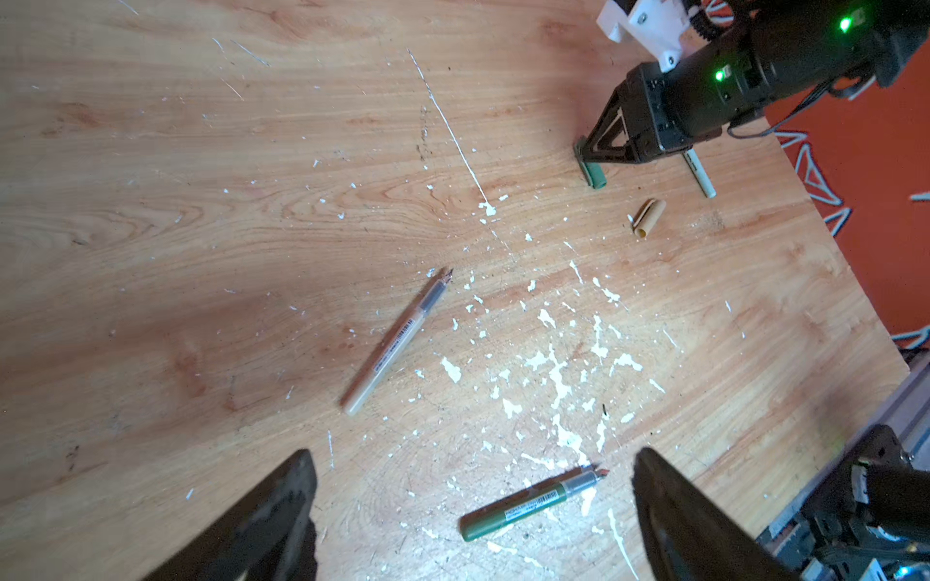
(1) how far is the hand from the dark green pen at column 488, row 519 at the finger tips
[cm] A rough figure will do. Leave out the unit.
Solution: 17
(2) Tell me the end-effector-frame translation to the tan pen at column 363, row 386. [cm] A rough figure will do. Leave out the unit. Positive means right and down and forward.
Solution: -7, 7, 11
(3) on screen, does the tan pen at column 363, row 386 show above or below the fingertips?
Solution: above
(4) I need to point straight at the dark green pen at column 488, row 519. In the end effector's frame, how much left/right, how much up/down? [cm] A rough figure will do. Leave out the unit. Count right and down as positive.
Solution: 1, 15
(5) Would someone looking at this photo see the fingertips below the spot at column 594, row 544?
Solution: no
